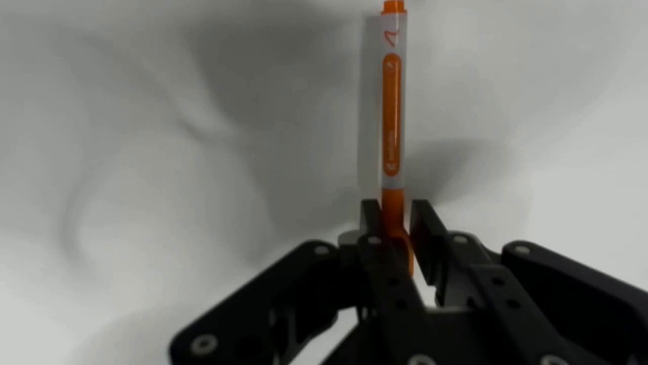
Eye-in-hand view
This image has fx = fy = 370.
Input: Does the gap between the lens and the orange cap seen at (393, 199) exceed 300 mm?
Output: no
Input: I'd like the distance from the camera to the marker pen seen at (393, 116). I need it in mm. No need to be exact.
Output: roughly 155 mm
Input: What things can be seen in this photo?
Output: A marker pen, a gripper with two jaws, and a plain surface behind them.
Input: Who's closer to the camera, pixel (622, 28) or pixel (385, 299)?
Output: pixel (385, 299)
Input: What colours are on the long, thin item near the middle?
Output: It is orange and white.
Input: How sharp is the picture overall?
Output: Slightly soft and blurry.
